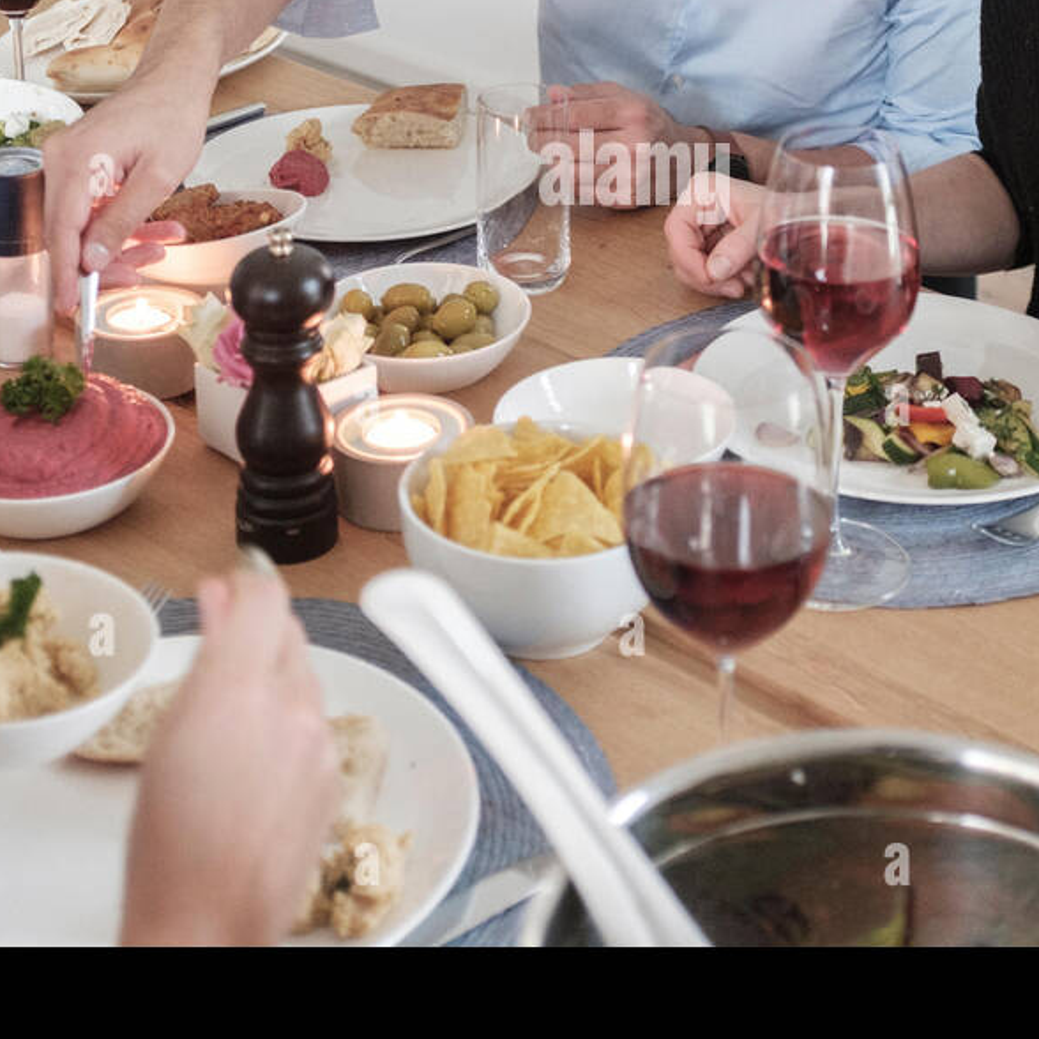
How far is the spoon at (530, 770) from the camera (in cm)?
67.8
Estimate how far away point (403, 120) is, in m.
1.82
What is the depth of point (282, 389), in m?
1.20
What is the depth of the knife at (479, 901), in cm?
93.5
